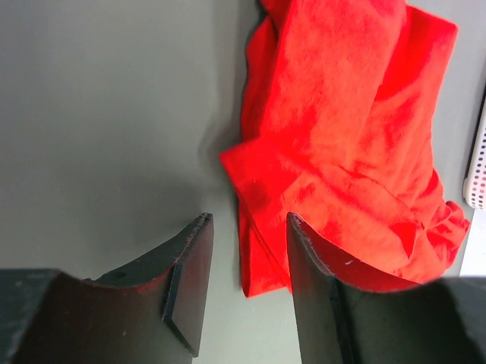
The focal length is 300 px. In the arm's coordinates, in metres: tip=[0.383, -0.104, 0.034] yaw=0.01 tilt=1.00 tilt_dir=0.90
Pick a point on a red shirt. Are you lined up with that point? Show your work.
Red shirt: pixel (342, 137)
Where the gripper would land if it went straight down: (239, 217)
Offset right in the image: about 0.065 m
Offset up in the image: about 0.040 m
Image right, in the arm's axes = (cos(yaw), sin(yaw)) = (cos(0.01), sin(0.01)) = (1.000, 0.010)
Image up, in the arm's axes = (-sin(yaw), cos(yaw)) = (-0.010, 1.000)
Move = offset right * image right + offset up * image up = 0.065 * (1.000, 0.010) + 0.040 * (-0.010, 1.000) = (0.065, 0.041) m
Goal = tip + move = (0.383, -0.104) + (0.065, 0.041) = (0.448, -0.063) m
Distance to move = sqrt(0.065^2 + 0.041^2) = 0.077 m
Lined up (within 0.02 m)? 0.077 >= 0.02, so no
